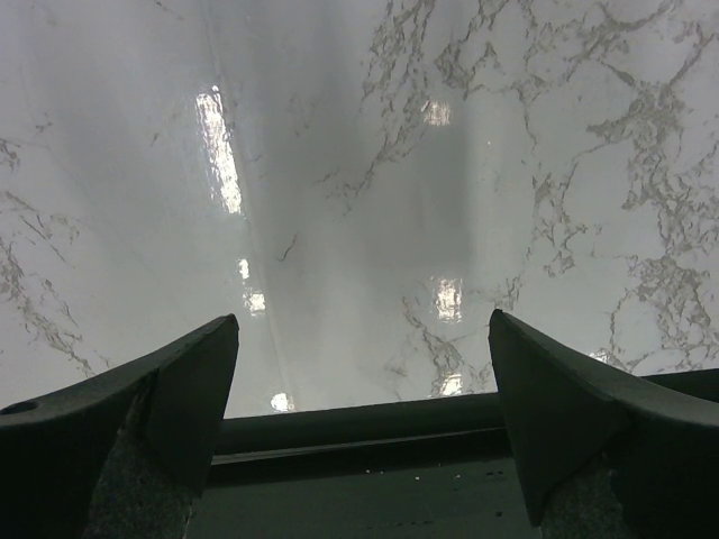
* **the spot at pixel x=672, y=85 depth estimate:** 153 mm
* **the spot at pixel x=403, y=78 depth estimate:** 150 mm
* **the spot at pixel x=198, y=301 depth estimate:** 180 mm
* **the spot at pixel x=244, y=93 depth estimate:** 150 mm
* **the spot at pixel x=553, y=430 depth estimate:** 99 mm
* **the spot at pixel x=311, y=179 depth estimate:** 162 mm
